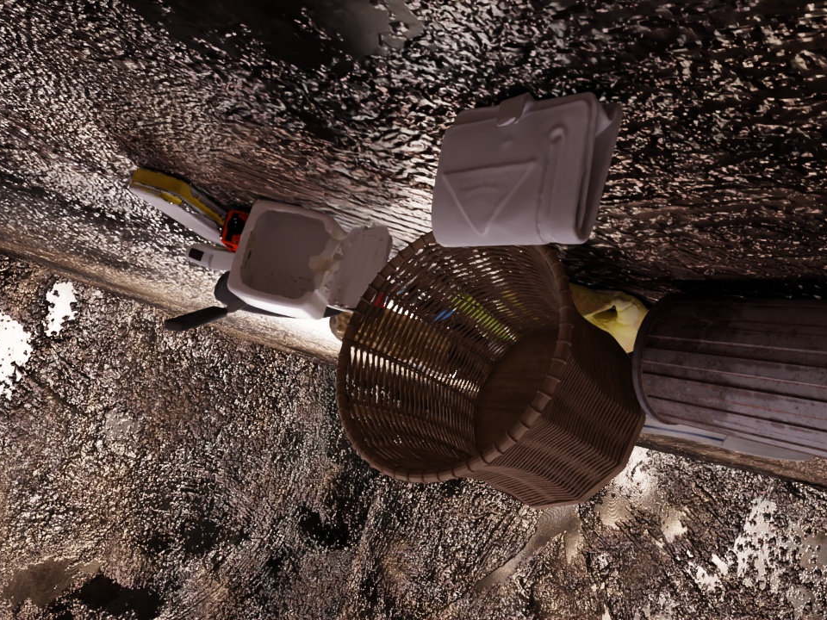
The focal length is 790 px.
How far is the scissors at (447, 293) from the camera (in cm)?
87.4
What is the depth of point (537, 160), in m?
0.418
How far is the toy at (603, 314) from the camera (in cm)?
85.0
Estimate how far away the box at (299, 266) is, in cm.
80.1
